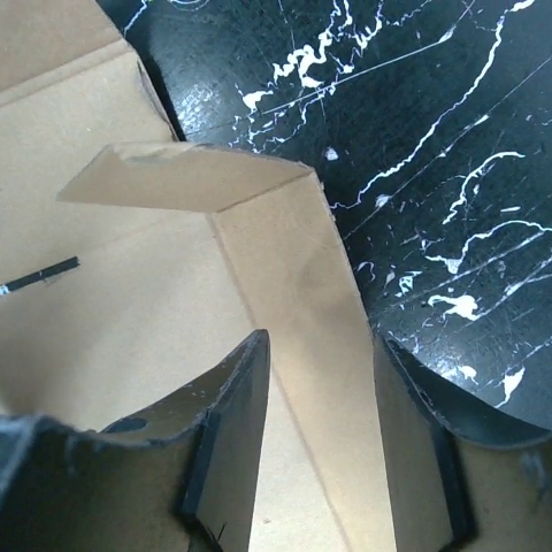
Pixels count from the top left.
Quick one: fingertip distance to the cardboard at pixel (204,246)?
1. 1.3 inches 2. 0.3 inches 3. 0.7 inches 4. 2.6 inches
4. 2.6 inches
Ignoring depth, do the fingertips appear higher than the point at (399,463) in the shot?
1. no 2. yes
2. yes
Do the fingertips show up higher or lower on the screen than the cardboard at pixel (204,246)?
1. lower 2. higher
1. lower
